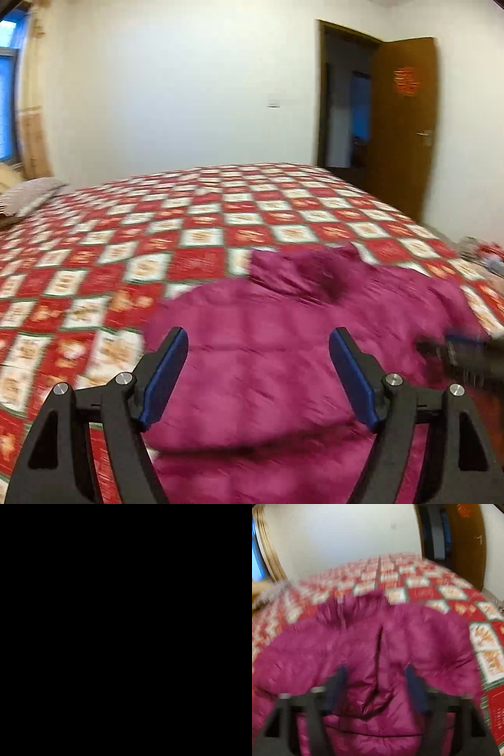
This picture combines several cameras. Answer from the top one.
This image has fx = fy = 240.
Which one's further back, the open brown door at pixel (402, 128) or the magenta padded jacket at pixel (275, 349)?
The open brown door

Estimate depth: the surface at (150, 207). Give it in cm.
About 69.2 centimetres

Please compare the surface at (334, 166) and the surface at (402, 358) and say which is nearer to the camera.
The surface at (402, 358)

Is the surface at (87, 286) less than 20 centimetres from the camera?
Nope

Estimate the camera's range to the surface at (90, 253). Give it in cm.
About 46.5 centimetres

At what distance from the camera does the surface at (313, 432) appear, in cm?
About 15.4 centimetres

Depth to the surface at (363, 218), please. Give it in cm.
About 60.0 centimetres

